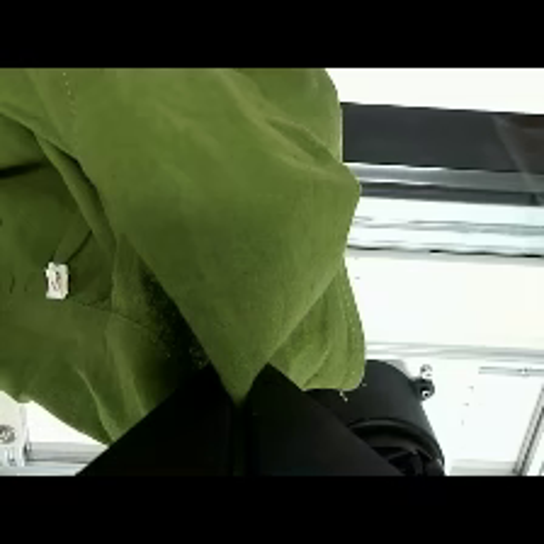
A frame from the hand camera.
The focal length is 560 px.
I want to know how far the spot at pixel x=389, y=236 is from the camera. Tell me briefly.

It's about 41.3 cm away.

What distance separates the spot at pixel x=511, y=358 from the camera? Tell me briefly.

Maybe 46.2 cm.

What is the depth value of the spot at pixel x=380, y=280? Tell me briefly.

43.0 cm, roughly.

How much distance separates the camera from the spot at pixel x=377, y=353? Tell me briefly.

I'd estimate 45.9 cm.

what is distance of the spot at pixel x=360, y=307 to the camera
Tell me briefly.

Around 44.0 cm.

From the spot at pixel x=535, y=372, how far is the spot at pixel x=380, y=280? Tell me briefly.

Estimated: 16.3 cm.

